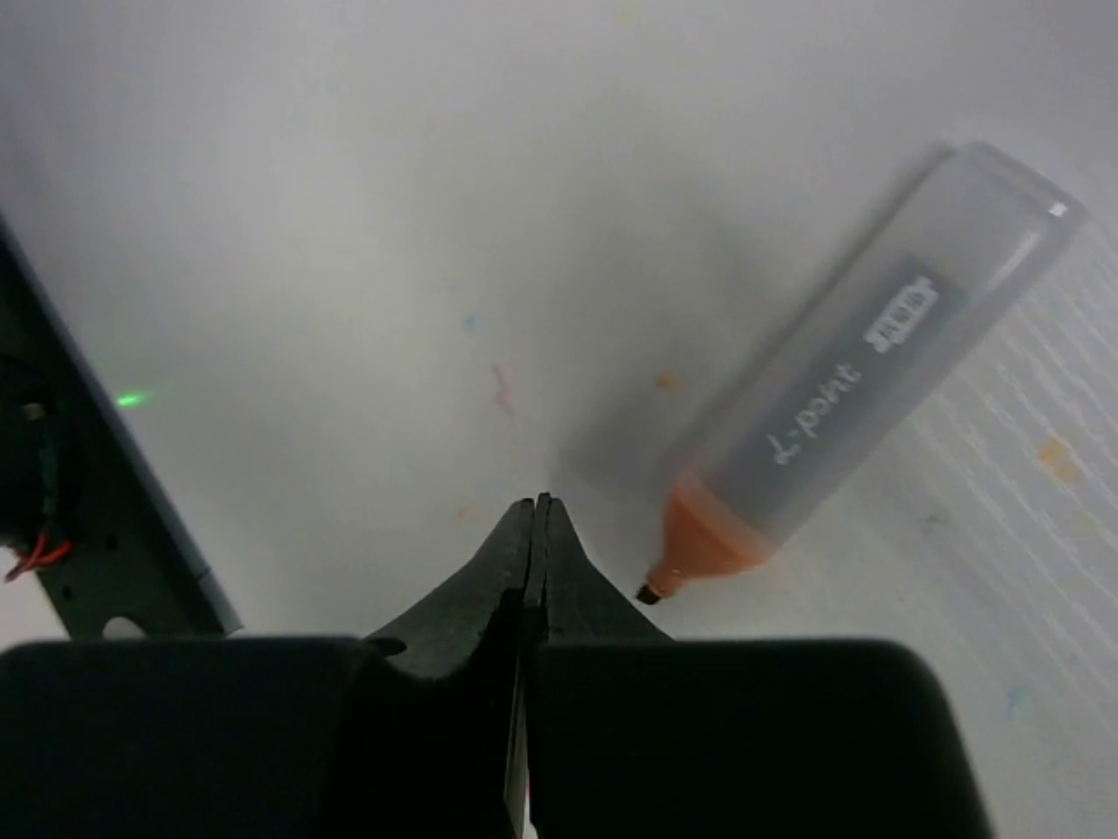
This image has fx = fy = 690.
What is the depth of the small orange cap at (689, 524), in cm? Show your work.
Real size: about 1.8 cm
Edges: (676, 486), (707, 575)
Size in pixels = sqrt((707 - 676)^2 + (575 - 486)^2) = 94 px
Depth = focal length * real size / size in pixels = 690 * 1.8 / 94 = 13.2 cm
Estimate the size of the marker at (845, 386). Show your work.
Real size: about 10.0 cm
Edges: (665, 596), (1031, 171)
Size in pixels = sqrt((1031 - 665)^2 + (596 - 171)^2) = 561 px
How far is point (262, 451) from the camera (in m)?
0.202
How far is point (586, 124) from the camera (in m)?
0.139
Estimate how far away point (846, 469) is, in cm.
12.7
